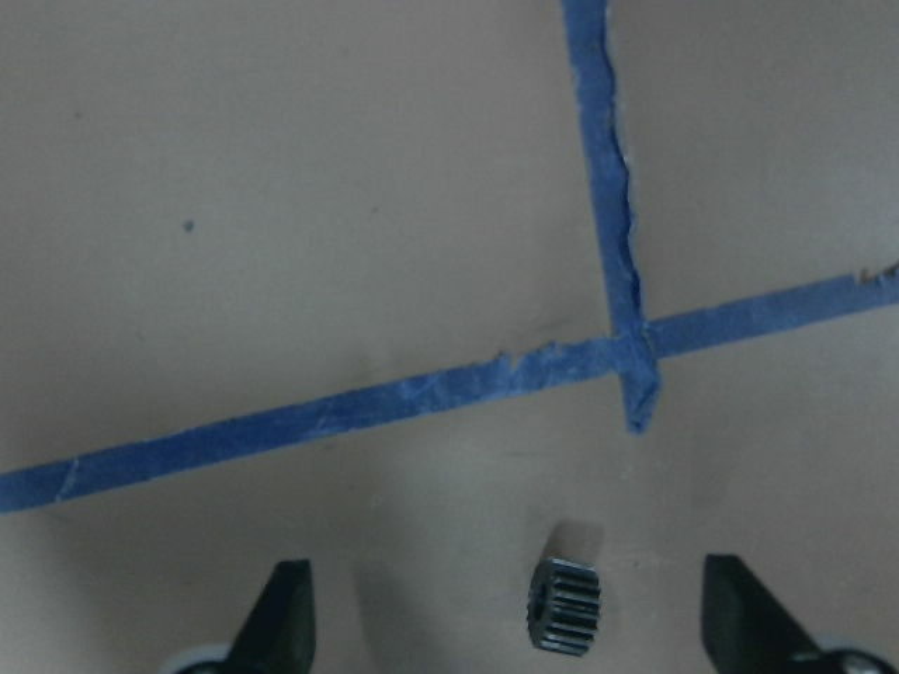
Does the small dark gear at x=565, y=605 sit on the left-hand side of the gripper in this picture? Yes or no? No.
